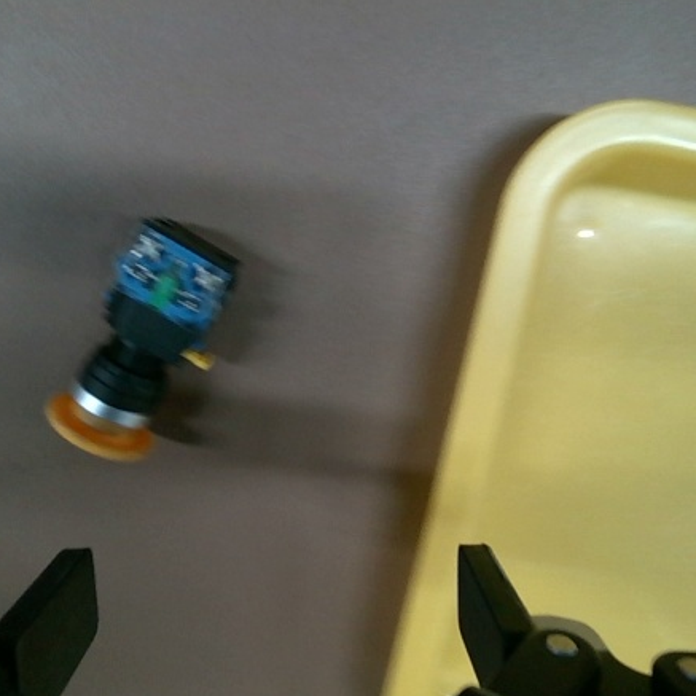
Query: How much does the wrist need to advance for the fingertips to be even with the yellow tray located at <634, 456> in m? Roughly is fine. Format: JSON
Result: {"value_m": 0.07}
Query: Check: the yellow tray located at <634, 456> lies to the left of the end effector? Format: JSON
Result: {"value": false}
